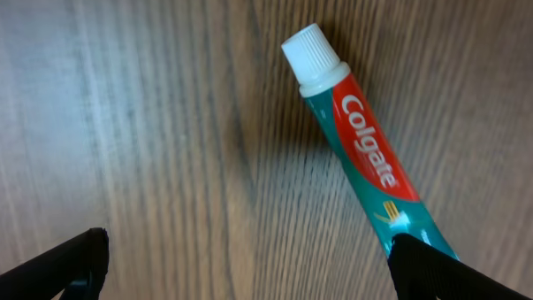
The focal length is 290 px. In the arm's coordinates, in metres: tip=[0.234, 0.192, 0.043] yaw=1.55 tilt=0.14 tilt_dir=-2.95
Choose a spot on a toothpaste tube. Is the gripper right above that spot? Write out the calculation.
Toothpaste tube: at (398, 215)
Spot straight below the gripper: (252, 175)
Gap right in the image ≈ 0.067 m
Gap up in the image ≈ -0.010 m
Image right, in the arm's axes = (cos(yaw), sin(yaw)) = (cos(1.55), sin(1.55)) = (0.021, 1.000)
Image up, in the arm's axes = (-sin(yaw), cos(yaw)) = (-1.000, 0.021)
Move = gap right * image right + gap up * image up = 0.067 * (0.021, 1.000) + (-0.010) * (-1.000, 0.021) = (0.011, 0.067) m
New position = tip + move = (0.234, 0.192) + (0.011, 0.067) = (0.245, 0.259) m
Length of the move = sqrt(0.011^2 + 0.067^2) = 0.068 m
Lined up (within 0.02 m)? 0.068 >= 0.02, so no
